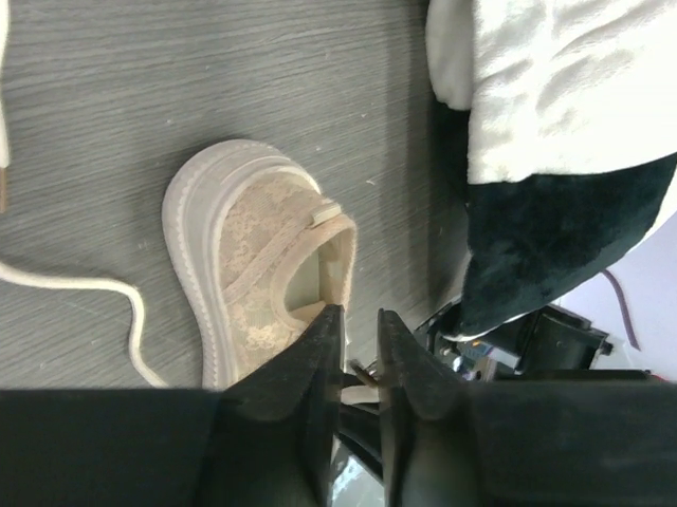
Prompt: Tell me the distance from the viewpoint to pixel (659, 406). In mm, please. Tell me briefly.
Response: Along the camera's viewing axis, pixel (659, 406) is 31 millimetres out.

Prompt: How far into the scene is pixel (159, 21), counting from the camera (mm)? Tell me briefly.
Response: The distance from the camera to pixel (159, 21) is 207 millimetres.

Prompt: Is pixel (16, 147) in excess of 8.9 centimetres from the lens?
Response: Yes.

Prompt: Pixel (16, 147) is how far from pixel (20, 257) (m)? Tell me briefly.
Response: The real-world distance between pixel (20, 257) and pixel (16, 147) is approximately 0.046 metres.

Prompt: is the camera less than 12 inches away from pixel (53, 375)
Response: Yes.

